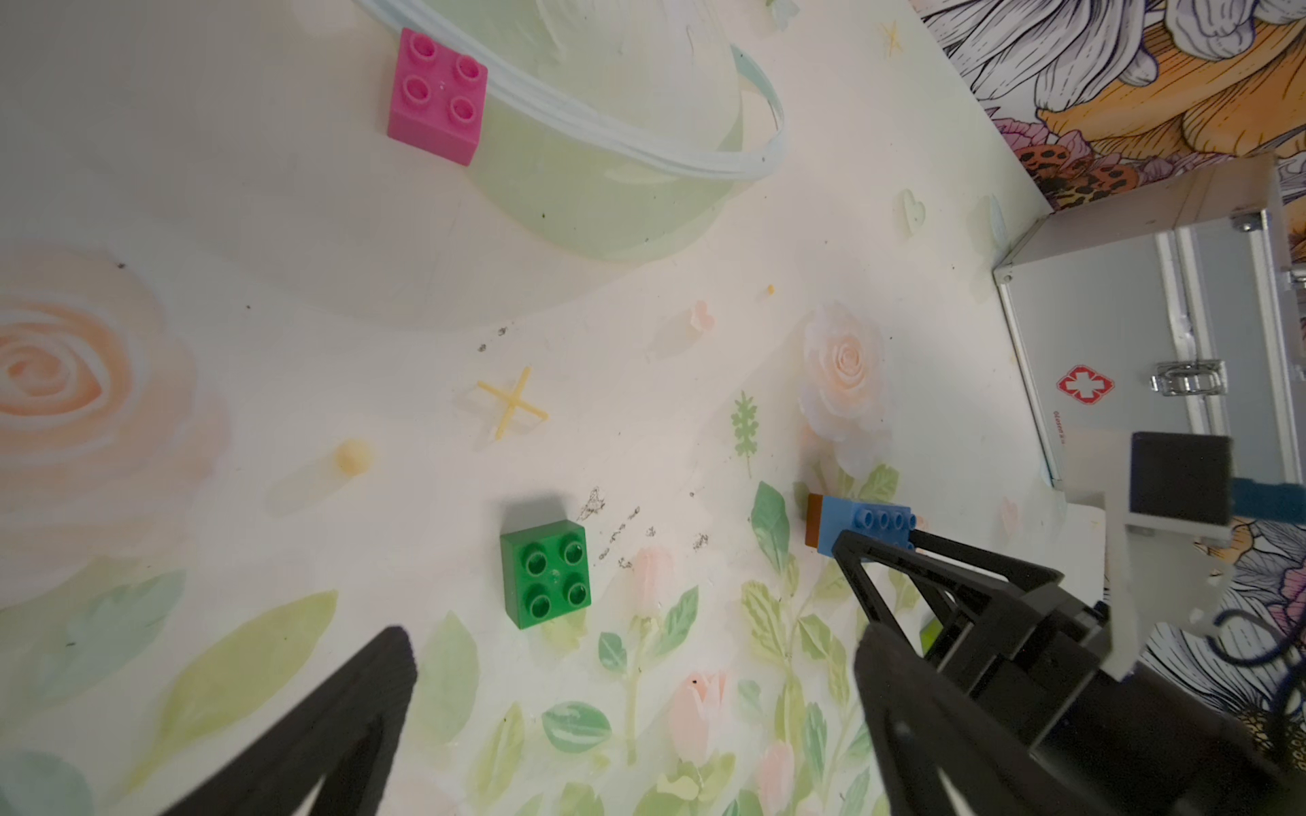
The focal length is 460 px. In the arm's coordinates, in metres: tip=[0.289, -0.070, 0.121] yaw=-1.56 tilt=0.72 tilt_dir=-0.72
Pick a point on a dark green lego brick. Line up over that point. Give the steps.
Dark green lego brick: pixel (546, 556)
Going straight down, the gripper lands at: (505, 537)
Offset right in the image ≈ 0.012 m
Offset up in the image ≈ -0.006 m
Image right, in the arm's axes = (cos(yaw), sin(yaw)) = (cos(-1.56), sin(-1.56)) = (0.011, -1.000)
Image up, in the arm's axes = (-sin(yaw), cos(yaw)) = (1.000, 0.011)
Move = offset right × image right + offset up × image up = 0.012 × (0.011, -1.000) + (-0.006) × (1.000, 0.011) = (-0.006, -0.012) m
Goal = tip + move = (0.289, -0.070) + (-0.006, -0.012) = (0.283, -0.082) m
Length of the move = √((-0.006)² + (-0.012)²) = 0.013 m
Lined up before moving (within 0.02 m)? 0.013 < 0.02, so yes
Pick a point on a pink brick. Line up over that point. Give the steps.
Pink brick: pixel (437, 100)
Going straight down, the gripper lands at: (505, 537)
Offset right in the image ≈ -0.029 m
Offset up in the image ≈ 0.158 m
Image right, in the arm's axes = (cos(yaw), sin(yaw)) = (cos(-1.56), sin(-1.56)) = (0.011, -1.000)
Image up, in the arm's axes = (-sin(yaw), cos(yaw)) = (1.000, 0.011)
Move = offset right × image right + offset up × image up = -0.029 × (0.011, -1.000) + 0.158 × (1.000, 0.011) = (0.158, 0.031) m
Goal = tip + move = (0.289, -0.070) + (0.158, 0.031) = (0.447, -0.039) m
Length of the move = √(0.158² + 0.031²) = 0.161 m
Lined up before moving (within 0.02 m)? 0.161 ≥ 0.02, so no
